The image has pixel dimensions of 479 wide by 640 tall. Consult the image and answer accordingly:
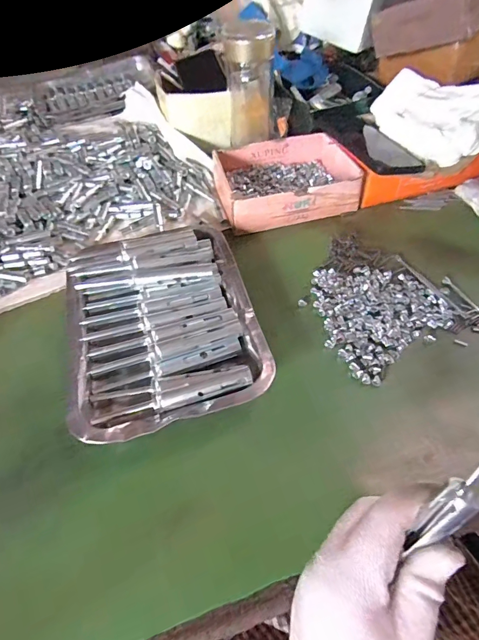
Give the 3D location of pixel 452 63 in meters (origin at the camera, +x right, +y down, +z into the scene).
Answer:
(0.278, -0.335, 0.510)

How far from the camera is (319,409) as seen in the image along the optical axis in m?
0.37

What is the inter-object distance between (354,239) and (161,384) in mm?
293

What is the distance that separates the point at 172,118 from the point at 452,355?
0.50 meters

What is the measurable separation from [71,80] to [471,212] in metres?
0.81

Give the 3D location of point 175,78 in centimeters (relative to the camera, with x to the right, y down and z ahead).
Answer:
(-10.5, -39.4, 63.7)

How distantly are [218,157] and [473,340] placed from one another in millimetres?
386

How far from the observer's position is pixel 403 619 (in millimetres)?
189

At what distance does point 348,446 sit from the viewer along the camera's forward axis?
35.7 cm

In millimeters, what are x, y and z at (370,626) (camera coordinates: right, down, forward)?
(62, 143, 183)

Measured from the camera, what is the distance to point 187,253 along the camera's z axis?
43.3cm

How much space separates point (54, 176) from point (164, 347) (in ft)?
1.28

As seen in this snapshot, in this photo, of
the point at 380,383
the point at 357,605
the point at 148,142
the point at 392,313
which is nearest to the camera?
the point at 357,605

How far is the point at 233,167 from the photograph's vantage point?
0.56 metres

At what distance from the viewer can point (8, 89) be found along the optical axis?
858mm

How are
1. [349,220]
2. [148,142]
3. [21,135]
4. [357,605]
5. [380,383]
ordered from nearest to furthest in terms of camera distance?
[357,605], [380,383], [349,220], [148,142], [21,135]

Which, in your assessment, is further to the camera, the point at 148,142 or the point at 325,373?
the point at 148,142

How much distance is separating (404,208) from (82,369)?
43.7 cm

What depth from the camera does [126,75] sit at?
812mm

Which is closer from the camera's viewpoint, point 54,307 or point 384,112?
point 54,307

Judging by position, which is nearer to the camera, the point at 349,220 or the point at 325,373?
the point at 325,373

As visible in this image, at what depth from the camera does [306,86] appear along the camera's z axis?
61.0 cm

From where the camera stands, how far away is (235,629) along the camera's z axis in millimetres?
267
